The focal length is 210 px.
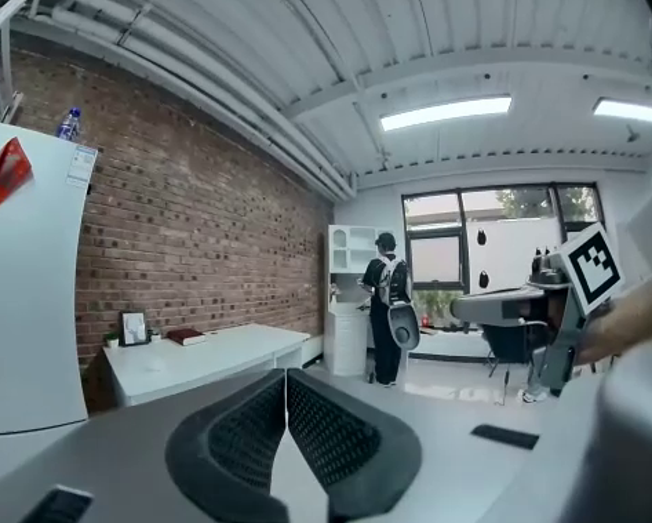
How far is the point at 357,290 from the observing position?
302.8 centimetres

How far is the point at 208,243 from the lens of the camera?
1375mm

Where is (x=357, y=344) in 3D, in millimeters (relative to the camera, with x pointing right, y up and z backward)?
(396, -976, -2395)

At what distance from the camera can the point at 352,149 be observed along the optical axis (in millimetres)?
2736

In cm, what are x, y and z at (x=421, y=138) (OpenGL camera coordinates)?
(129.2, 159.4, -249.7)

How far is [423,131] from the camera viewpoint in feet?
7.704

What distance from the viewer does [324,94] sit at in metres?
1.676

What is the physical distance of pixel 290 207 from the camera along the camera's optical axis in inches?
95.01

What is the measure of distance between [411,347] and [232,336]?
171.6 centimetres

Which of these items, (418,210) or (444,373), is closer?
(444,373)

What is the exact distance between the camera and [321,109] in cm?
174.7

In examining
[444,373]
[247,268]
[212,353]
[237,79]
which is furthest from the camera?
[444,373]

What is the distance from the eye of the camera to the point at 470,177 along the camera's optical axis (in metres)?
3.102

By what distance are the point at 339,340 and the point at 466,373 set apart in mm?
1710

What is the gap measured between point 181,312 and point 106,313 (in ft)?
1.557

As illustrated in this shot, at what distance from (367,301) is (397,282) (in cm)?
102.6

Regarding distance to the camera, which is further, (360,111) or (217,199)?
(360,111)

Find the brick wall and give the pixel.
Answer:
[204, 195]

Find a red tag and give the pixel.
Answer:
(7,169)
